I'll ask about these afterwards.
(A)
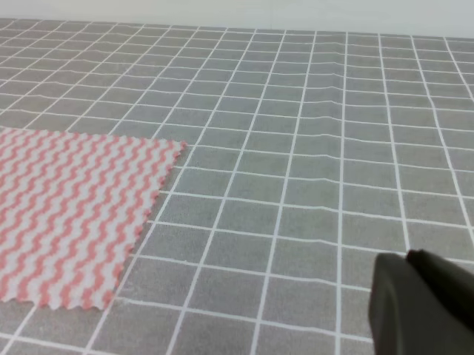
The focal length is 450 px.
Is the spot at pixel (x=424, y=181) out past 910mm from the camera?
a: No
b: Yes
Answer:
a: No
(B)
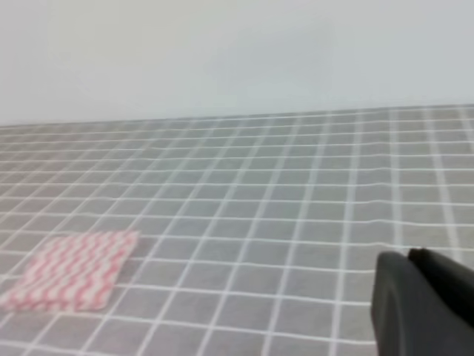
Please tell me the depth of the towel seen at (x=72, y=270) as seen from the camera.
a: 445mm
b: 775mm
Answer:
a: 445mm
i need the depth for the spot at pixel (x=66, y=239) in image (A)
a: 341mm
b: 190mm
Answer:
a: 341mm
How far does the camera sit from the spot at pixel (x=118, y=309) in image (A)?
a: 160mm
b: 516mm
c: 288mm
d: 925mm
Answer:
c: 288mm
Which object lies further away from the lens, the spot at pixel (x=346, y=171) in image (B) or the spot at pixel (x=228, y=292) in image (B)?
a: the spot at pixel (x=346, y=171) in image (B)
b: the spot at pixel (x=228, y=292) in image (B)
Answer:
a: the spot at pixel (x=346, y=171) in image (B)
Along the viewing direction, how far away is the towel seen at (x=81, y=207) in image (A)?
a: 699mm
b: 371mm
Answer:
b: 371mm
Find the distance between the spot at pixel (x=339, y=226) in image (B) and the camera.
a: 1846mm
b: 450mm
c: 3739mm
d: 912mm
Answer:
b: 450mm
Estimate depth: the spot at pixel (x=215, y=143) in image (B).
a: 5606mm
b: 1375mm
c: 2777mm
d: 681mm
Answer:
d: 681mm
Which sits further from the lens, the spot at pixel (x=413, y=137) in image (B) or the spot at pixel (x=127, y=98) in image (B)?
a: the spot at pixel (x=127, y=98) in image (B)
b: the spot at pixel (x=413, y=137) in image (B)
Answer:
a: the spot at pixel (x=127, y=98) in image (B)
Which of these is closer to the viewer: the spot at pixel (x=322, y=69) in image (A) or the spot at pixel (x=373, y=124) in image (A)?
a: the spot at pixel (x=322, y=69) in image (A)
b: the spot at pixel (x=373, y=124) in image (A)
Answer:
b: the spot at pixel (x=373, y=124) in image (A)
